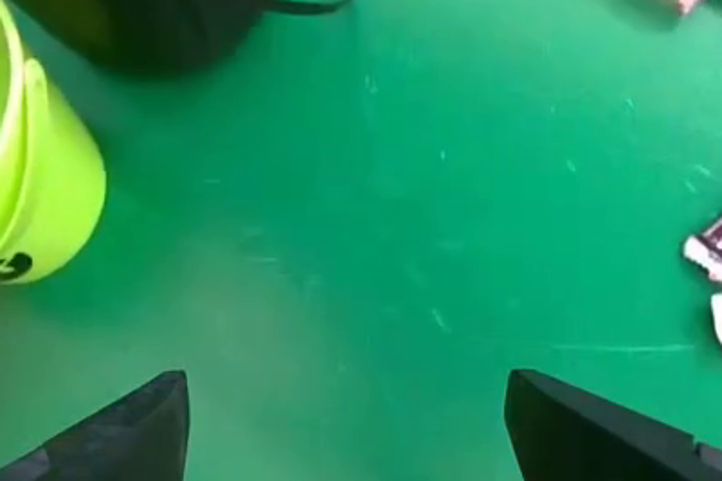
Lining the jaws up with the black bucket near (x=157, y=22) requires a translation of 7.8 cm left and 7.9 cm up.
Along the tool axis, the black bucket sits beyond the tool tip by 20.3 cm.
